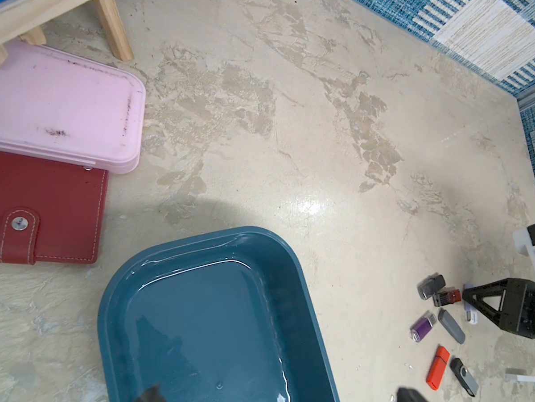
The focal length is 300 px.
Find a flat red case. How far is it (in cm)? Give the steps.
Location: (14, 206)
Endpoints: (7, 262), (25, 156)
Size in pixels = √((25 − 7)² + (262 − 156)²) = 108 px
Actual size ≈ 7.9 cm
Depth = focal length × actual size ÷ size in pixels = 300 × 7.9 ÷ 108 = 21.9 cm
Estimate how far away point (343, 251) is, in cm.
38.4
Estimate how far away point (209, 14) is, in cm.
37.4
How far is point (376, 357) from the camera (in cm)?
37.1
